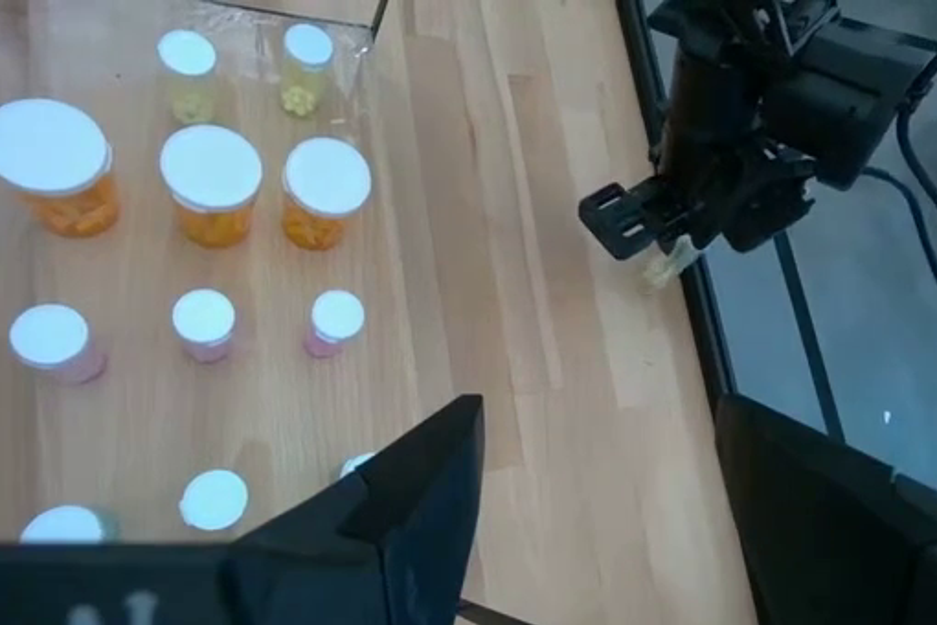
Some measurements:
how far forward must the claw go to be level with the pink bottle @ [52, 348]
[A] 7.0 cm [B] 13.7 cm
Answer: [B]
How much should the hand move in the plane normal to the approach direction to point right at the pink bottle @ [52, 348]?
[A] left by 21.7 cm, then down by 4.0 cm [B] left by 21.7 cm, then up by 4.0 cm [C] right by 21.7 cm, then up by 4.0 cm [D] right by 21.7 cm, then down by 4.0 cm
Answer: [A]
